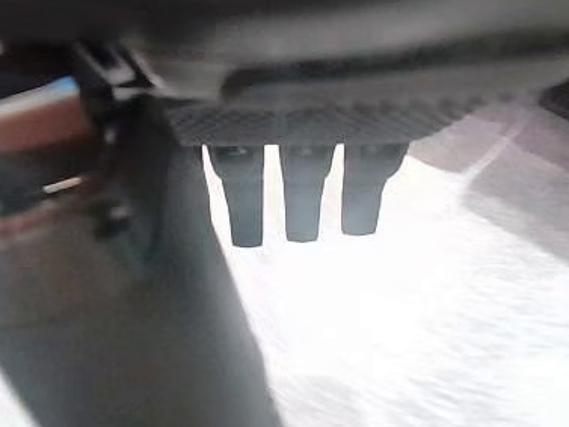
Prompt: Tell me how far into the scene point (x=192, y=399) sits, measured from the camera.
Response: 58 mm.

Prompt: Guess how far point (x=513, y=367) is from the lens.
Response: 462 mm.

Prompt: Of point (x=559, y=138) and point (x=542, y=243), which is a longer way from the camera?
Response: Point (x=559, y=138).

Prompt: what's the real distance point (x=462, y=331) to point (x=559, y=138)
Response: 341 mm.

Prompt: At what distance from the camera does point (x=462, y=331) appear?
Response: 493 mm.

